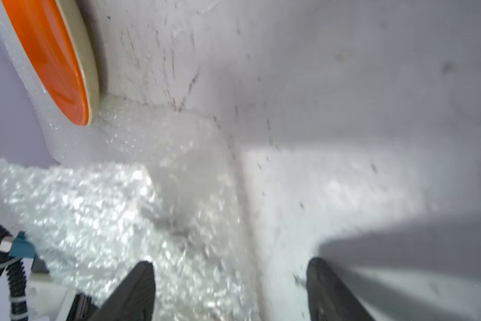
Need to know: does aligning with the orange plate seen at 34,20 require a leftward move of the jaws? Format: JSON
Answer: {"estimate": true}
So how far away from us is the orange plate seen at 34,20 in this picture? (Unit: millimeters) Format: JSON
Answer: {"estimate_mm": 226}
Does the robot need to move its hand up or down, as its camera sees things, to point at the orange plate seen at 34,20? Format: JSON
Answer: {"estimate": "up"}
